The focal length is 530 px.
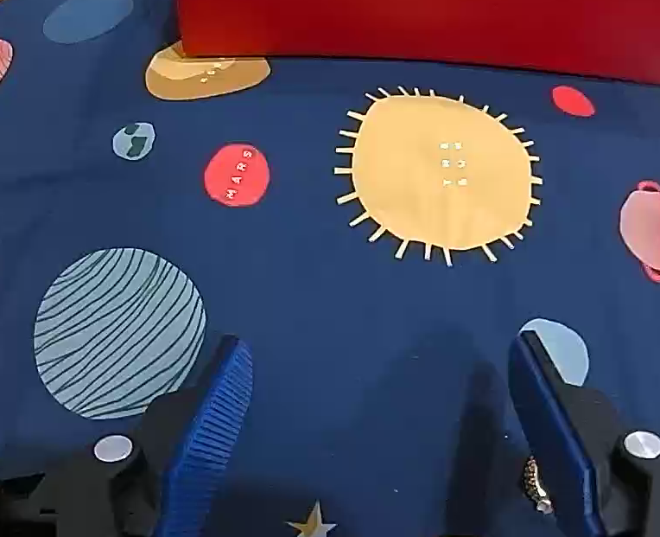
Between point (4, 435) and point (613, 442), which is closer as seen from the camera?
point (613, 442)

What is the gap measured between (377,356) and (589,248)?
0.265 feet

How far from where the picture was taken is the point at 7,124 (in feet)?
0.522

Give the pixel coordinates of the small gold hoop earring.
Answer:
(536, 483)

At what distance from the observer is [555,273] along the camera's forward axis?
151 mm

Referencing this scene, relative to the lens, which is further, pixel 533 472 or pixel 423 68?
pixel 423 68

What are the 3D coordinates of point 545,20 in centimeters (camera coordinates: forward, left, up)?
(17.5, -8.2, 9.4)

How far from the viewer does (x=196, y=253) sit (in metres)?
0.143

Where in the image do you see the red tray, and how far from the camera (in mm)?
[446,15], 173 mm

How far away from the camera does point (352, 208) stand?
155mm

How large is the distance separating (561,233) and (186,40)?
14.7 centimetres

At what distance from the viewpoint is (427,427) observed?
125 millimetres

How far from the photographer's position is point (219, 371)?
10.6 centimetres

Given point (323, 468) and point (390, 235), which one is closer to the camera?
point (323, 468)

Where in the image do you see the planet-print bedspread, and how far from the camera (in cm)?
(30, 160), 15.2 cm

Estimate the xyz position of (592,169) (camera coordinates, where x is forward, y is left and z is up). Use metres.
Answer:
(0.176, -0.096, 0.035)

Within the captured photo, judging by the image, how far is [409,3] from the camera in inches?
6.60

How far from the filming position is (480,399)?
13.0 centimetres

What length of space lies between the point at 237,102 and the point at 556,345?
127mm

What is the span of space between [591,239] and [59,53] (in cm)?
21.0
